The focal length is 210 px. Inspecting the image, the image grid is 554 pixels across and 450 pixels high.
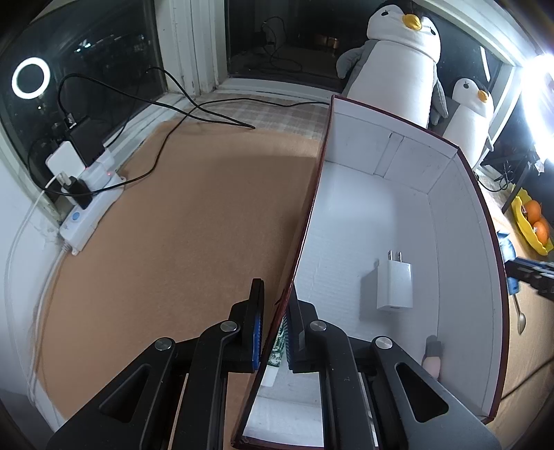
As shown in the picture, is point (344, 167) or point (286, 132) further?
point (286, 132)

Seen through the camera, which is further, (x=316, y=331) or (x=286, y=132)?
(x=286, y=132)

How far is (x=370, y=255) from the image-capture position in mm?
215

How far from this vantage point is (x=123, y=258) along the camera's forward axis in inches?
7.88

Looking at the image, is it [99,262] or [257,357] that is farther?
[99,262]

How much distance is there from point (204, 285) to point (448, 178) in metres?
0.331

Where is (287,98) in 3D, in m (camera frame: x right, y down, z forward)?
(0.030, -0.290, 0.406)

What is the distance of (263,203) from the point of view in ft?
0.805

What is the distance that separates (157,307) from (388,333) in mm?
229

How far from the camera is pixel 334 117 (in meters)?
0.230

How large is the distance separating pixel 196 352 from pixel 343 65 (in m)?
0.424

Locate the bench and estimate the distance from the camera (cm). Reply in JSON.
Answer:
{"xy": [180, 222], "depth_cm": 22.9}

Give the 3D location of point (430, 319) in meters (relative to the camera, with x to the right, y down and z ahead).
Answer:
(0.175, 0.100, 0.175)

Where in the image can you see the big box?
[464,222]

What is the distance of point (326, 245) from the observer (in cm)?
21.9

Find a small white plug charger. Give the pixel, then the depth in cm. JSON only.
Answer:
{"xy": [395, 286], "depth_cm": 17.4}

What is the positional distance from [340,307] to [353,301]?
0.015 metres

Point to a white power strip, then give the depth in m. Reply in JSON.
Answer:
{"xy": [99, 209], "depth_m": 0.218}

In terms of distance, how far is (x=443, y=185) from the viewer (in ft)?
0.733

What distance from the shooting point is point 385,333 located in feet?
0.560

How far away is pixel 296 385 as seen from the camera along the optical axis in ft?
0.479
